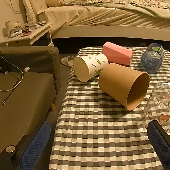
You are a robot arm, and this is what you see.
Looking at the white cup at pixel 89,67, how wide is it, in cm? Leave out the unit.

5.9

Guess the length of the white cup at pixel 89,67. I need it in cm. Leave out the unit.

10.0

